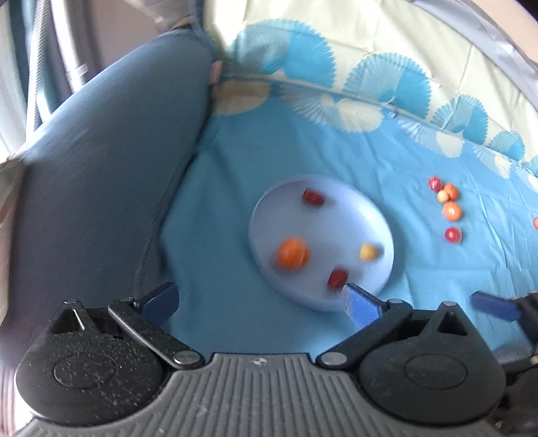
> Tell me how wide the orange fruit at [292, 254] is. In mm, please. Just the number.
39
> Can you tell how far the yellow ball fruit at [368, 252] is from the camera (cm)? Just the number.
31.4
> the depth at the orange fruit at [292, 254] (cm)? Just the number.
28.8
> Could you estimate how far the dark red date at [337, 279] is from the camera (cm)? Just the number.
28.9
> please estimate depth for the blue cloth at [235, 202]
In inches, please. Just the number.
14.2
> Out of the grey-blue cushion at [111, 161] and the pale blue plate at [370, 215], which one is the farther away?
pale blue plate
